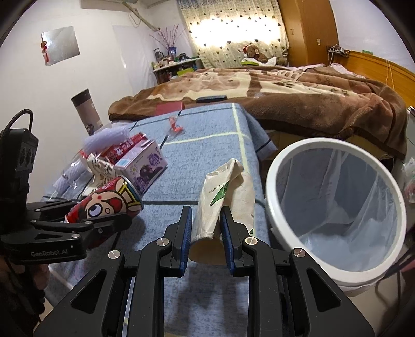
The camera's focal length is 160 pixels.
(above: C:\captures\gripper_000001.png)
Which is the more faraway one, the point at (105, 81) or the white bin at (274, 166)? point at (105, 81)
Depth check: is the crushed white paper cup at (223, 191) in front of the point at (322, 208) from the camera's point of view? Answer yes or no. Yes
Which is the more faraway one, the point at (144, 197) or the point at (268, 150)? point at (268, 150)
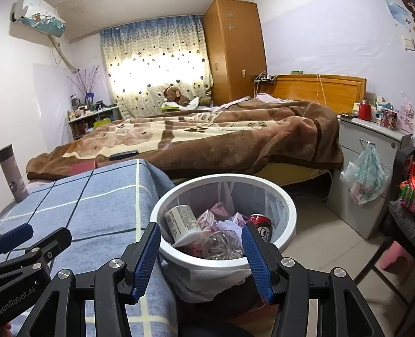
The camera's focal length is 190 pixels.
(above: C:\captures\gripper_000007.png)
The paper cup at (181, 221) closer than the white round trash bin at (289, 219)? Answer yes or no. No
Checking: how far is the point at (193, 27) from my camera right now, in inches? 85.8
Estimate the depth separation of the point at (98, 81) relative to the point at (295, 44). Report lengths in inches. 31.4
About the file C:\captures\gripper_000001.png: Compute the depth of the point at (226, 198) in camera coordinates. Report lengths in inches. 4.6
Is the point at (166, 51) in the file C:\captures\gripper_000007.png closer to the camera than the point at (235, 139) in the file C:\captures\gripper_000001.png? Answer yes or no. No
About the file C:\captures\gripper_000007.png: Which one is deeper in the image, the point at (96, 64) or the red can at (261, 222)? point at (96, 64)
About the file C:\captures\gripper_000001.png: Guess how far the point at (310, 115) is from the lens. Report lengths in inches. 18.3
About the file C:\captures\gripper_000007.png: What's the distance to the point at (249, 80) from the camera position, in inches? 78.7
